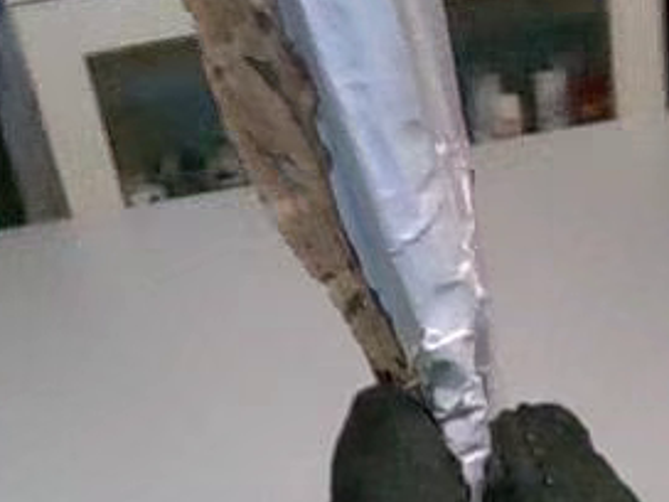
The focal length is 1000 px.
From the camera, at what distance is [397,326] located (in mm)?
100

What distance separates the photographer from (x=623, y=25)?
1.14 meters

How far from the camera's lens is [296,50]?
0.10 meters

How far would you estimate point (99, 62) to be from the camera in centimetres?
113.0

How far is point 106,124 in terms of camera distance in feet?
3.78

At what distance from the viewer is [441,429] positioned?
0.304 feet

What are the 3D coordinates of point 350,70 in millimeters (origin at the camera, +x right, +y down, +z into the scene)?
(2, -18, 101)

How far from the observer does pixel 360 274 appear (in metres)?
0.10

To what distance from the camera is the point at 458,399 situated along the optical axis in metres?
0.10

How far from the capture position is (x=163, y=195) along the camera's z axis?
1.20m

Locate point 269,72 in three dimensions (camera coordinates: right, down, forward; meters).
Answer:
(-0.007, -0.018, 0.107)
